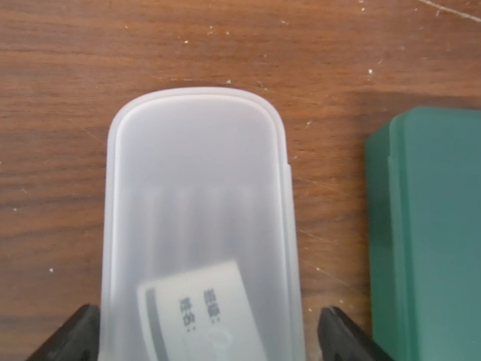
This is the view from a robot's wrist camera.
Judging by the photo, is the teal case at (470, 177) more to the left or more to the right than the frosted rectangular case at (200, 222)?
Right.

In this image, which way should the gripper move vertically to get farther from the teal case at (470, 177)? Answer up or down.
Down.

